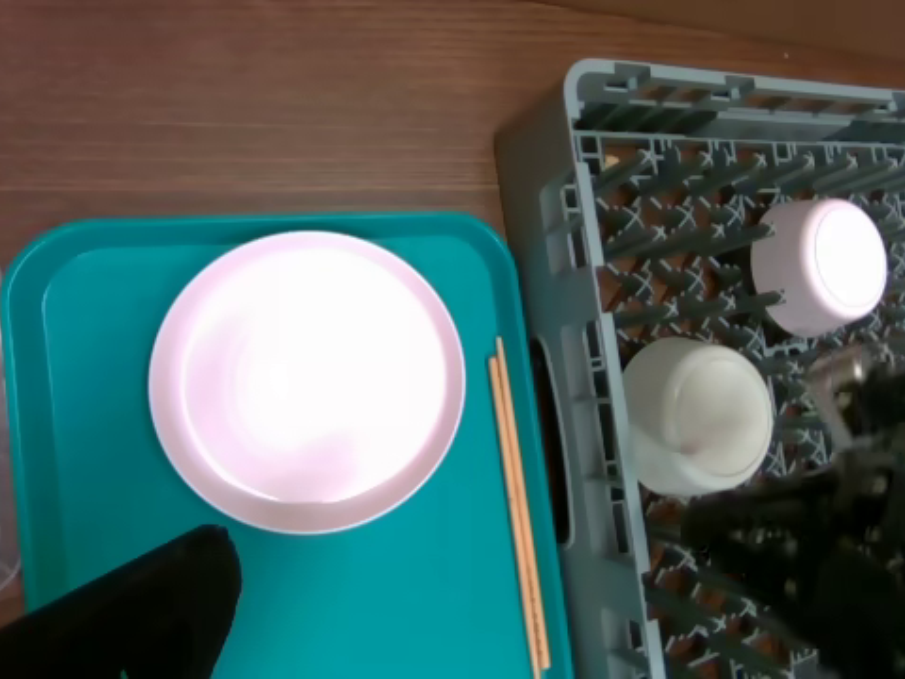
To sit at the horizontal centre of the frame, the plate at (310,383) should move right.
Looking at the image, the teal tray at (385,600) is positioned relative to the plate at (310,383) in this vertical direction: down.
